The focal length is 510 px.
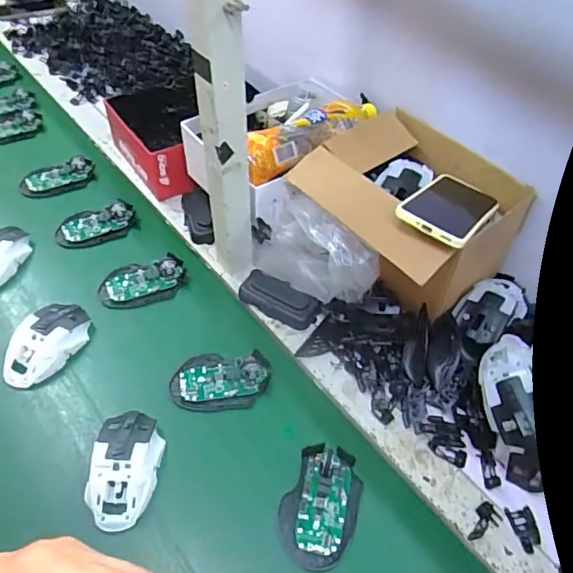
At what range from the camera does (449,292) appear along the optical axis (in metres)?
0.61

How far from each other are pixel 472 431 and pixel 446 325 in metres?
0.12

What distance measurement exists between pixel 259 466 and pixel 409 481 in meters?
0.16

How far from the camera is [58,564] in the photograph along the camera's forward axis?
0.21m

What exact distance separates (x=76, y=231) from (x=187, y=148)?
0.677 ft

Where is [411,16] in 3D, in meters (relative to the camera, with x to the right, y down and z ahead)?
(0.147, -0.318, 0.601)

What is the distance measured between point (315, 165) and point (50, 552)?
1.676ft

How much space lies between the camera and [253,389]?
1.943 ft

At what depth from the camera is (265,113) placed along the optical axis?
2.488 feet

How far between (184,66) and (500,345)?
0.81 meters

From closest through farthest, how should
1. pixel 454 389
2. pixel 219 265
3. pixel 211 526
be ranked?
pixel 211 526, pixel 454 389, pixel 219 265

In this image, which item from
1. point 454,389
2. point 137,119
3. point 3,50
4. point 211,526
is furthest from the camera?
point 3,50

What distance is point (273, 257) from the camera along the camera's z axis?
689 mm

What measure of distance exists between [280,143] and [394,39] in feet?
0.64

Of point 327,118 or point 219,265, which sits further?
point 219,265

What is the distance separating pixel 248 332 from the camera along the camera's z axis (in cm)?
64.6

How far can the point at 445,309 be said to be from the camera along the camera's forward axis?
2.061ft

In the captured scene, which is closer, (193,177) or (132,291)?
(132,291)

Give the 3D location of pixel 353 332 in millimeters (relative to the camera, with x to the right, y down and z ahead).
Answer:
(82, 56, 625)

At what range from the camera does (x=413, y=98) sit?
693 mm

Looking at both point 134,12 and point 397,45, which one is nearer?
point 397,45

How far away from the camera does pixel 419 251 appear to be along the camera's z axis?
0.54m

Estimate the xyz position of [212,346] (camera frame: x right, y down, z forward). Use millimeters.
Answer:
(-92, 75, 634)
